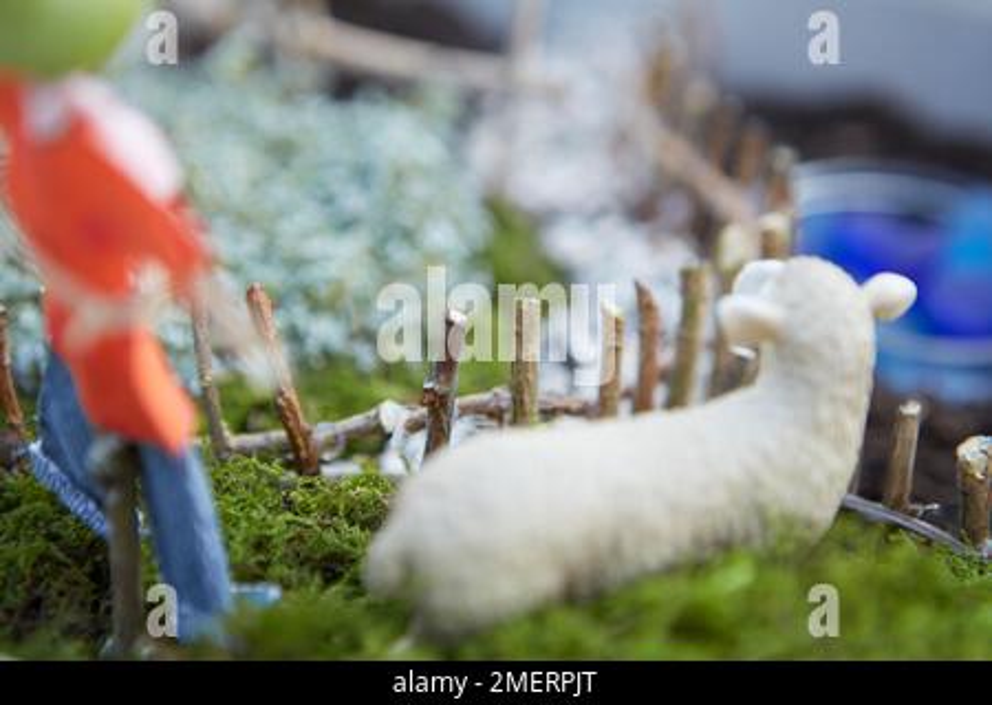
Question: The wooden stick at (413, 419) — how wide is it in reality? [centimetres]
Answer: I'd estimate 0.4 centimetres.

Question: How long is the white sheep figurine at (649, 465), as best you can tell? [centimetres]
Answer: I'd put the white sheep figurine at (649, 465) at 6.9 centimetres.

Question: Estimate how far the pointed stick at (283, 384) lies from the blue trousers at (162, 501) in the physical scene. [centimetres]
Answer: I get 5.0 centimetres.

Question: Give me the direct distance from the wooden stick at (413, 419) to the white sheep figurine at (649, 465). [centimetres]
Answer: It comes to 7.3 centimetres.

